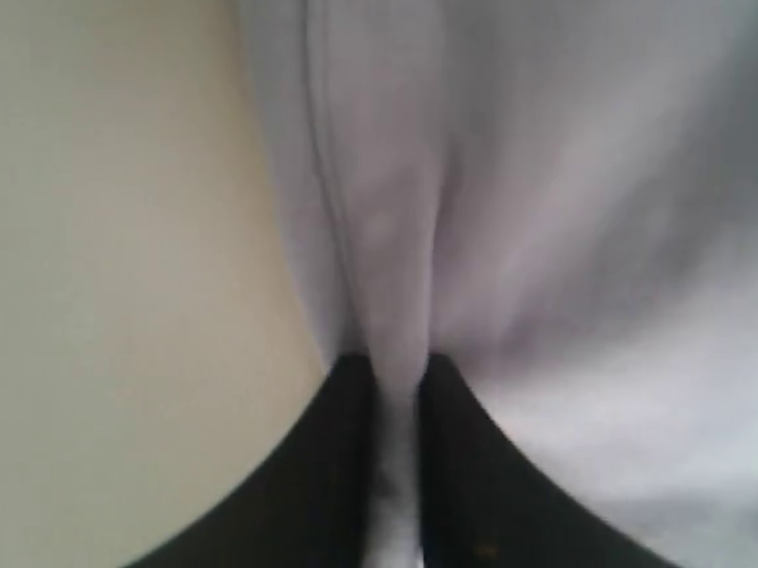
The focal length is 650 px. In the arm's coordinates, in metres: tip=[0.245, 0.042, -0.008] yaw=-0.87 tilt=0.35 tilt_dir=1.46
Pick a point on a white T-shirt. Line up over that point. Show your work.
White T-shirt: at (392, 276)
Going straight down, the gripper lands at: (398, 408)
Gap right in the image ~ -0.001 m
Gap up in the image ~ 0.025 m
Image right, in the arm's axes = (cos(yaw), sin(yaw)) = (cos(-0.87), sin(-0.87)) = (0.645, -0.764)
Image up, in the arm's axes = (-sin(yaw), cos(yaw)) = (0.764, 0.645)
Move = gap right * image right + gap up * image up = -0.001 * (0.645, -0.764) + 0.025 * (0.764, 0.645) = (0.018, 0.017) m
New position = tip + move = (0.245, 0.042) + (0.018, 0.017) = (0.263, 0.059) m
Distance to move = sqrt(0.018**2 + 0.017**2) = 0.025 m
Lined up to begin with (within 0.02 m)? 0.025 >= 0.02, so no
